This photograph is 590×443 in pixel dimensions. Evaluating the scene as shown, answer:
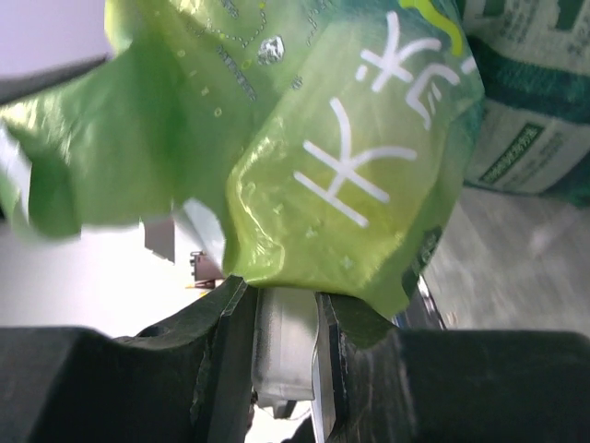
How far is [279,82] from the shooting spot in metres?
0.146

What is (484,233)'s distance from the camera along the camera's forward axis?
23.3 cm

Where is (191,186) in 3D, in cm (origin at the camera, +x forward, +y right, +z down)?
(13.8, -4.2, -1.2)

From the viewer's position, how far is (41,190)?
0.115m

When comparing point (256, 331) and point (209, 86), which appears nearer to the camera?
point (256, 331)

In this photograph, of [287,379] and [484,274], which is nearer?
[287,379]

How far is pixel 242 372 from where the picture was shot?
9.9 cm

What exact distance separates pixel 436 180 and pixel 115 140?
0.111 m

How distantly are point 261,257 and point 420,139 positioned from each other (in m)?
0.065

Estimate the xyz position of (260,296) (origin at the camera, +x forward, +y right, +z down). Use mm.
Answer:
(124, -14, 26)

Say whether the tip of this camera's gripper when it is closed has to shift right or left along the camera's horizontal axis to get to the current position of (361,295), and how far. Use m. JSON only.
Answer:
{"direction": "right", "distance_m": 0.022}

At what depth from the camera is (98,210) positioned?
12.4 centimetres

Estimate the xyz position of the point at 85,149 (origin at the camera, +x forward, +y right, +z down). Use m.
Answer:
(0.121, -0.073, -0.023)

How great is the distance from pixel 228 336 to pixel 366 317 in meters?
0.032

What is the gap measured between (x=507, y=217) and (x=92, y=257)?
307.2cm

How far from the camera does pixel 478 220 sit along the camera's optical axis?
238mm

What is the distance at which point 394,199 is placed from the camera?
0.116m

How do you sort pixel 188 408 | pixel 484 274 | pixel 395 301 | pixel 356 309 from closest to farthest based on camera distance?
pixel 188 408 → pixel 356 309 → pixel 395 301 → pixel 484 274

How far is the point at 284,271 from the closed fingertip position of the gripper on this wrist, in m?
0.042

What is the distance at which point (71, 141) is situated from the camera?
4.74 inches

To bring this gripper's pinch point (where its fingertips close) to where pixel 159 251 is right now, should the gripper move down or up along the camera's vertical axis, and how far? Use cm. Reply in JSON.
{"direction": "down", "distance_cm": 6.1}

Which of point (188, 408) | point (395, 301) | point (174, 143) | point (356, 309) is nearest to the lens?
point (188, 408)

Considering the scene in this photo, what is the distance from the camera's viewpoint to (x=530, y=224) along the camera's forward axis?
19.8 centimetres

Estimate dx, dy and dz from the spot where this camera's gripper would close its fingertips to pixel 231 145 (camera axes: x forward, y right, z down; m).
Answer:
(0.001, -0.024, -0.049)
